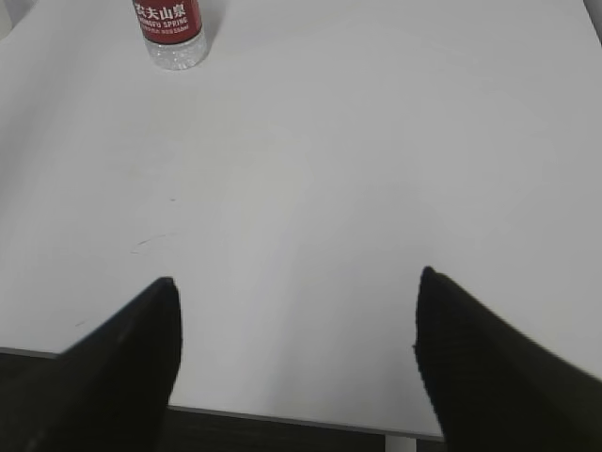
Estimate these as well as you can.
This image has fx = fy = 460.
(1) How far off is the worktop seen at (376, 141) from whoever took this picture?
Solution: 44.0 cm.
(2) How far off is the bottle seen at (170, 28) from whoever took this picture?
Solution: 45.3 cm.
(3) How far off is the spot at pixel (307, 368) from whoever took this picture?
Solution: 31.9 cm.
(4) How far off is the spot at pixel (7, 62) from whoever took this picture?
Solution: 50.1 cm.
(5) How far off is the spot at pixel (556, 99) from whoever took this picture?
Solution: 47.5 cm.
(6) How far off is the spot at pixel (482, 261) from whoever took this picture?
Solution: 36.7 cm.
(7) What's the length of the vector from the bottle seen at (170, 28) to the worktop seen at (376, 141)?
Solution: 22.9 cm.
